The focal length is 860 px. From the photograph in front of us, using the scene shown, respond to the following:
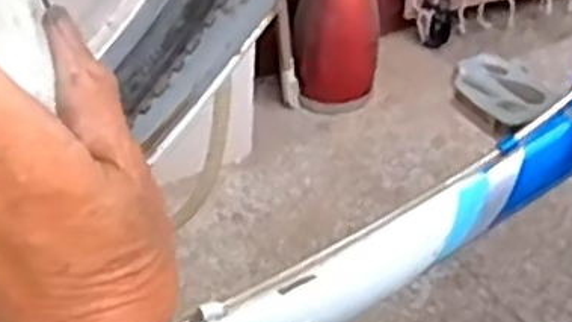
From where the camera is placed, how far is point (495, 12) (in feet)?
5.186

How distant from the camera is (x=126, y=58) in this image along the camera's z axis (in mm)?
357

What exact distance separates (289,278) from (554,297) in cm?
70.4

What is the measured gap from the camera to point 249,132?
1.292 meters

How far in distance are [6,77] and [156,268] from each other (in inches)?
3.07

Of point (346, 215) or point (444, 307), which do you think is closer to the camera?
point (444, 307)

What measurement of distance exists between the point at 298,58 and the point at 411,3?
0.280m

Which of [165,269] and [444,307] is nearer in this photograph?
[165,269]

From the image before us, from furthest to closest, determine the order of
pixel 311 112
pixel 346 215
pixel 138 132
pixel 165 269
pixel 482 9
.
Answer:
pixel 482 9 → pixel 311 112 → pixel 346 215 → pixel 138 132 → pixel 165 269

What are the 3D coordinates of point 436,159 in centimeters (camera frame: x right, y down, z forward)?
(22.4, -0.2, 130.1)

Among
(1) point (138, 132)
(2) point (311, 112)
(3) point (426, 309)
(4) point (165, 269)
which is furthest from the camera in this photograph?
(2) point (311, 112)

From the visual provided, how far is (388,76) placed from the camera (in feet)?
4.626

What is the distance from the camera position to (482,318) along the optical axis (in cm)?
108.2

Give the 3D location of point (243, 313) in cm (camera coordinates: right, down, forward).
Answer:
(-2.4, 8.6, 48.6)

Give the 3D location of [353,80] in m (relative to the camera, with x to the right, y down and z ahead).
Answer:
(0.106, -0.125, 1.359)

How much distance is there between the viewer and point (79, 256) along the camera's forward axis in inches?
10.37

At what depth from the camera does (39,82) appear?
0.261 metres

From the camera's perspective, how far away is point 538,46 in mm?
1607

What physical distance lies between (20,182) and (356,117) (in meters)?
1.100

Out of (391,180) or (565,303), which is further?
(391,180)

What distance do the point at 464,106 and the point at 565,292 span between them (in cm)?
46.9

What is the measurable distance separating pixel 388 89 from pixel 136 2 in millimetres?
1062

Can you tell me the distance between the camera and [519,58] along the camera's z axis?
5.145 feet
